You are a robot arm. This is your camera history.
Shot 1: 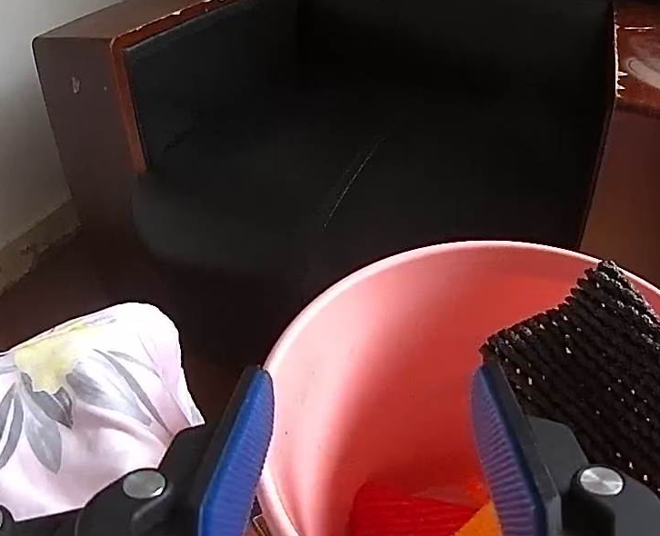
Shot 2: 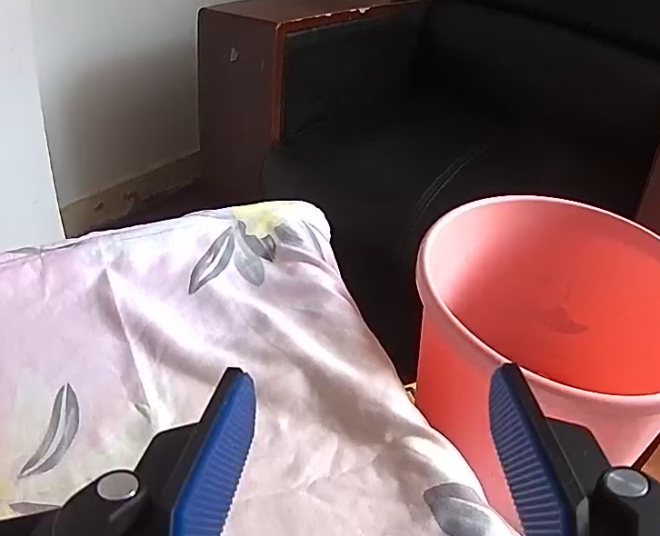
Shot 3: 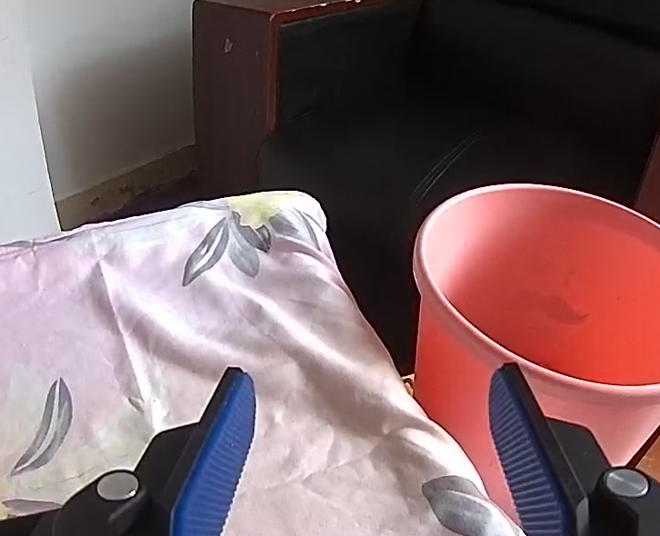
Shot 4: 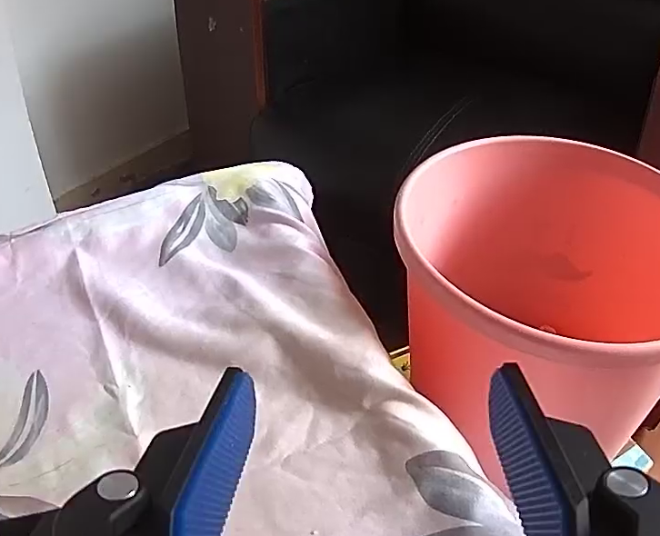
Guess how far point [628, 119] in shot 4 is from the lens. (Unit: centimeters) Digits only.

80.3

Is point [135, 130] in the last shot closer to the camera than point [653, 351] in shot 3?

no

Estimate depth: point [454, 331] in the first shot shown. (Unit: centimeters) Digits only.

32.7

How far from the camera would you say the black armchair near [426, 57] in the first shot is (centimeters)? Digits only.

86.2

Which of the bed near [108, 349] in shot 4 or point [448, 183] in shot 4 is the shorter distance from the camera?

bed near [108, 349] in shot 4

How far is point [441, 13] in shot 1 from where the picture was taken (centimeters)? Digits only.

83.2

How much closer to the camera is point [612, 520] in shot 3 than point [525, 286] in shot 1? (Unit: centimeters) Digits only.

23.7

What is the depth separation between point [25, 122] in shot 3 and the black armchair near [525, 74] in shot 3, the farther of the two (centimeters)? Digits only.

17.6

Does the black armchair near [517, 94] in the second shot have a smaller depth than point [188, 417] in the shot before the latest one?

no

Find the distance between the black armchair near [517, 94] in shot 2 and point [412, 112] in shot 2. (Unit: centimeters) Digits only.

21.5

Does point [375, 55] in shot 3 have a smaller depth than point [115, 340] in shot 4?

no

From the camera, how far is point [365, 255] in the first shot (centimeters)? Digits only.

57.0

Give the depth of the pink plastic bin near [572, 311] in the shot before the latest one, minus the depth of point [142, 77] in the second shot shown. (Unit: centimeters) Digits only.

-73.9

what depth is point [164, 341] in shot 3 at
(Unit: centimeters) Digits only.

32.4

